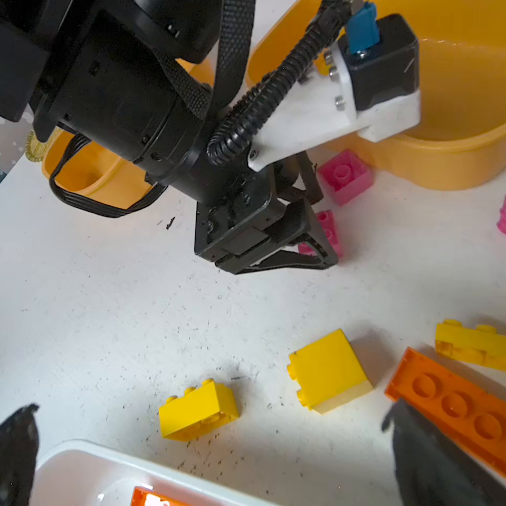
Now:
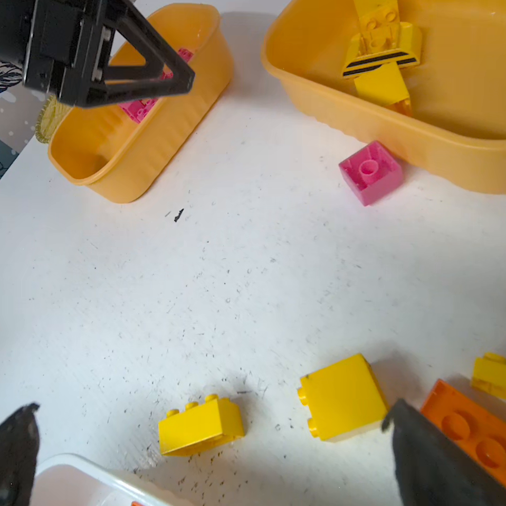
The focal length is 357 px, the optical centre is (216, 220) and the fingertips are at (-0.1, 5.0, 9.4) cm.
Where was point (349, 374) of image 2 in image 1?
[332, 348]
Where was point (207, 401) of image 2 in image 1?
[204, 384]
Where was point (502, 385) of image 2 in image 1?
[459, 346]
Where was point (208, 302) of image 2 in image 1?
[200, 299]
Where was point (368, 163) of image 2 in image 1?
[341, 168]
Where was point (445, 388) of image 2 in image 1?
[414, 355]
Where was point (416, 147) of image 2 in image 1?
[381, 152]
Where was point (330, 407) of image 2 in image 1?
[316, 377]
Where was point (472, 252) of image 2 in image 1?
[431, 240]
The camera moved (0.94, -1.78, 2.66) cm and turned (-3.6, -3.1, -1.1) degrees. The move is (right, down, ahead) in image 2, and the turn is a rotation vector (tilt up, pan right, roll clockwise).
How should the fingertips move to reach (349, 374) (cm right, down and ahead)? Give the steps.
Match in image 1: (332, 348)
Lens distortion: small
With the camera's turn undone = (332, 348) rotated by (3.6, 3.1, 1.1) degrees = (349, 328)
Disparity in y = 328 - 374 = -46 px
Pixels from centre = 328 - 220 = 108 px
Depth = (focal length * move down - pixels from centre * move ahead) / disparity = (357 * (-1.78) - 108 * 2.66) / (-46) = (-635.46 - 287.28) / (-46) = -922.74 / (-46) = 20.1 cm
Right of the camera ~ 7.5 cm
Down from the camera ~ 8.1 cm
Offset = (right, down, depth) - fingertips = (7.5, 8.1, 20.1) - (-0.1, 5.0, 9.4) = (7.6, 3.1, 10.7) cm
If I closed now, would that point be between the fingertips? no
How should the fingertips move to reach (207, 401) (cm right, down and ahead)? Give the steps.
Match in image 1: (204, 384)
Lens distortion: small
With the camera's turn undone = (204, 384) rotated by (3.6, 3.1, 1.1) degrees = (221, 357)
Disparity in y = 357 - 401 = -44 px
Pixels from centre = 357 - 220 = 137 px
Depth = (focal length * move down - pixels from centre * move ahead) / disparity = (357 * (-1.78) - 137 * 2.66) / (-44) = (-635.46 - 364.42) / (-44) = -999.88 / (-44) = 22.7 cm
Right of the camera ~ -0.6 cm
Down from the camera ~ 10.9 cm
Offset = (right, down, depth) - fingertips = (-0.6, 10.9, 22.7) - (-0.1, 5.0, 9.4) = (-0.5, 5.9, 13.3) cm
If I closed now, would that point be between the fingertips? no
